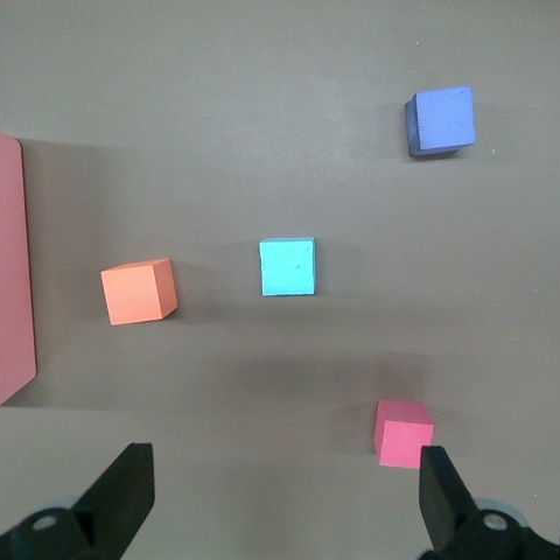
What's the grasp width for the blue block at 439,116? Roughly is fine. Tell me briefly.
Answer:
Approximately 69 mm.
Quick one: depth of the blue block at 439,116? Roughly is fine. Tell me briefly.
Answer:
That's 472 mm.
